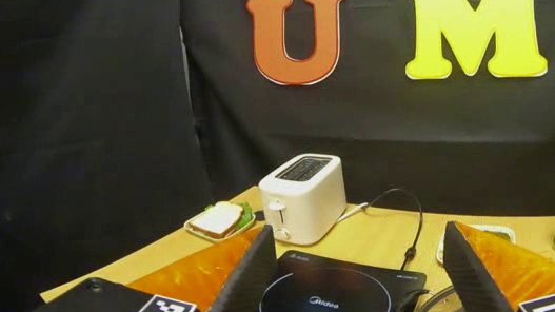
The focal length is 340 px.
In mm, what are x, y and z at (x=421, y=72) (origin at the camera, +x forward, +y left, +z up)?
(719, -338, 220)

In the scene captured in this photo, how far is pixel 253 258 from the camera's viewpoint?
0.449 ft

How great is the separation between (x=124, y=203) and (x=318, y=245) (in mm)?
651

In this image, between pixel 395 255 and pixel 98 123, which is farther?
pixel 98 123

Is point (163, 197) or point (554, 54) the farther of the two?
point (163, 197)

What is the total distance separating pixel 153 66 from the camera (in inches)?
39.93

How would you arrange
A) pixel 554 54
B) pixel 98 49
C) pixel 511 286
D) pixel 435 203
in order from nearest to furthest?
pixel 511 286
pixel 554 54
pixel 435 203
pixel 98 49

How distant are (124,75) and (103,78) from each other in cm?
7.3

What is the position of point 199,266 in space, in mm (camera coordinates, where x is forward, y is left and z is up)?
(127, 33, -50)

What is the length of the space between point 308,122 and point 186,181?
0.503 metres

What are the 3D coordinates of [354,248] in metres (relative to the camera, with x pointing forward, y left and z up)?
(0.685, -0.149, -0.227)

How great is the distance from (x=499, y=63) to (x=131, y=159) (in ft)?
3.548

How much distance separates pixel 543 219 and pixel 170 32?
122.7 centimetres

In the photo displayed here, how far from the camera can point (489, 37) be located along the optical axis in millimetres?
608

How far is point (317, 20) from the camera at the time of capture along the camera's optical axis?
0.810m

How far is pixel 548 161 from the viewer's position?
0.623 m

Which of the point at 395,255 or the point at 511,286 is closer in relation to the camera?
the point at 511,286

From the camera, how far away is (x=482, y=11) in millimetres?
593

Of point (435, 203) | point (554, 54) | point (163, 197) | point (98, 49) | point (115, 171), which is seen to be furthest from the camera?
point (163, 197)

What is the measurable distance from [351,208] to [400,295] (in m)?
0.382

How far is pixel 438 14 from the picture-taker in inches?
25.61

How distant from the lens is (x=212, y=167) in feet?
3.814

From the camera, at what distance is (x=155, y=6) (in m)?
0.976
